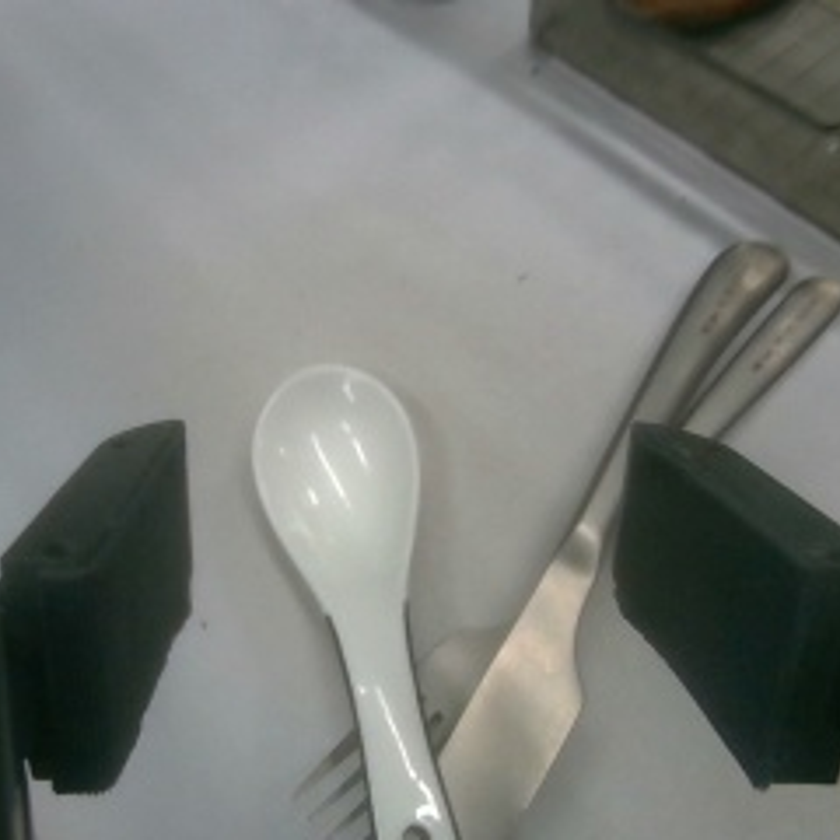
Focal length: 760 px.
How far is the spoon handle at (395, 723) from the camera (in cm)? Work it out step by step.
Physical span ~ 1.2 cm
Edge pixels: (363, 732), (420, 718)
Span in pixels = sqrt((420 - 363)**2 + (732 - 718)**2) = 59 px
Distance from the camera = focal length * physical span / span in pixels = 760 * 1.2 / 59 = 15.5 cm
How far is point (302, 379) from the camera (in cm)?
20.5
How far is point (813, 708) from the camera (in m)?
0.07
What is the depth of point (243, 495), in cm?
21.1
